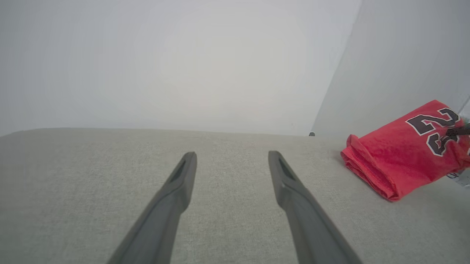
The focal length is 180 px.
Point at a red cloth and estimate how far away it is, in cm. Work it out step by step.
Position in the image: (398, 158)
Endpoints: (394, 121), (422, 185)
Span in the image = √((422 - 394)² + (185 - 121)²) = 70 px
Real span ≈ 12.4 cm
Depth = focal length · real span / span in the image = 180 · 12.4 / 70 = 31.9 cm
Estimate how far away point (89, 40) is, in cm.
45.7
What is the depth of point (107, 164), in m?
0.284
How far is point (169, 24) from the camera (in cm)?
47.9
